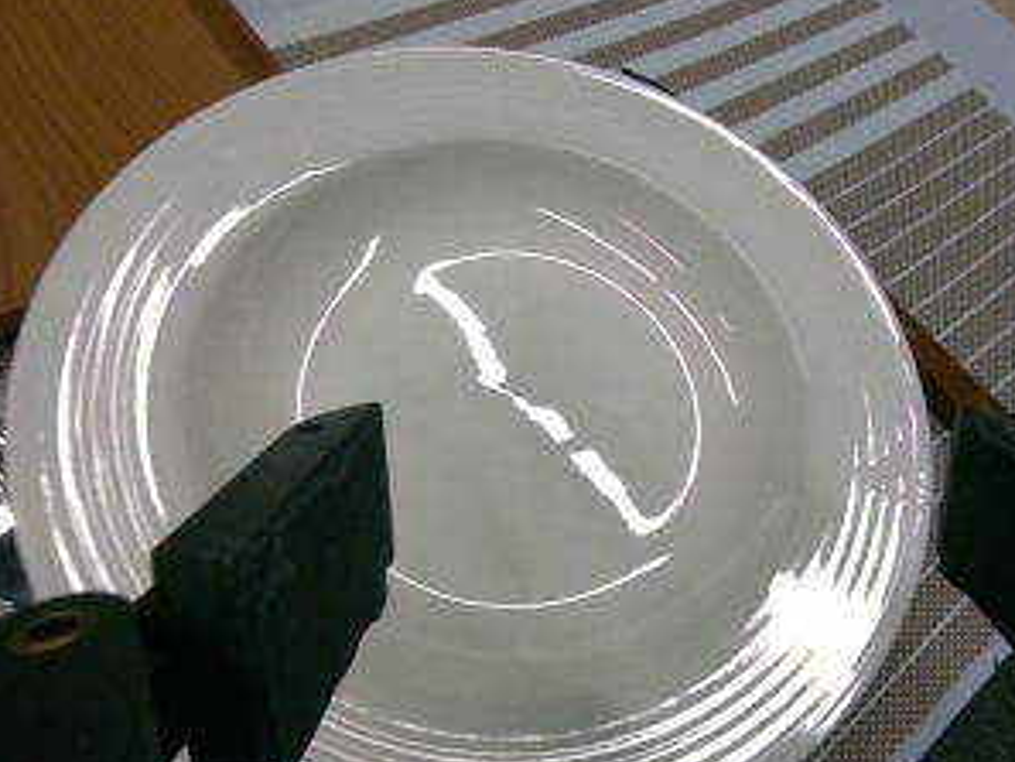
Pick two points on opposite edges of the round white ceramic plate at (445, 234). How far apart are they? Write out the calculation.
Physical size ≈ 20.6 cm
Edge pixels: (11, 428), (924, 428)
Apparent size = 924 - 11 = 913 px
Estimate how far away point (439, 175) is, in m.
0.213
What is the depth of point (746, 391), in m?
0.209
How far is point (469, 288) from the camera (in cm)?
21.4
